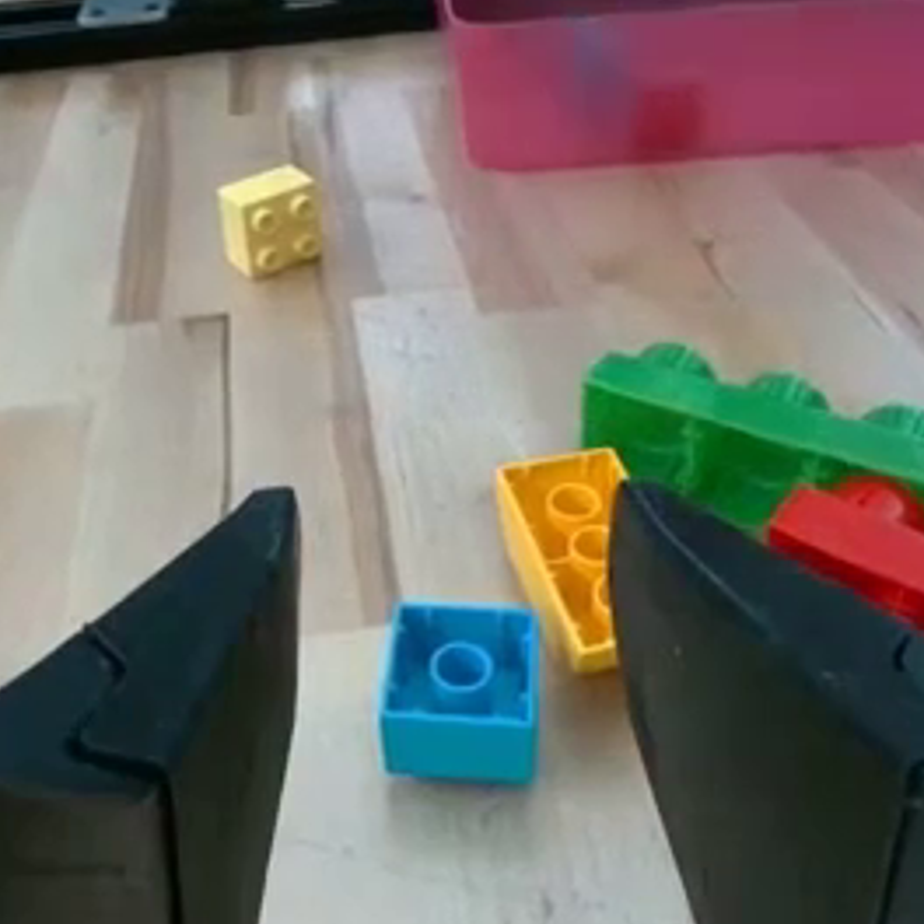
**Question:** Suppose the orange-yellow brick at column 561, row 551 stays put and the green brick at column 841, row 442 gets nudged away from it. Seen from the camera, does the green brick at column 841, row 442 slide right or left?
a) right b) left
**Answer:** a) right

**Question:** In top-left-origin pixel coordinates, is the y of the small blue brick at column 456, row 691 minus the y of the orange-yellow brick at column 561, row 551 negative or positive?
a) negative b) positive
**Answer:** b) positive

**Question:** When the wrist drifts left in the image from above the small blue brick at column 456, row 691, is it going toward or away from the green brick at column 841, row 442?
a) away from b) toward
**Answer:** a) away from

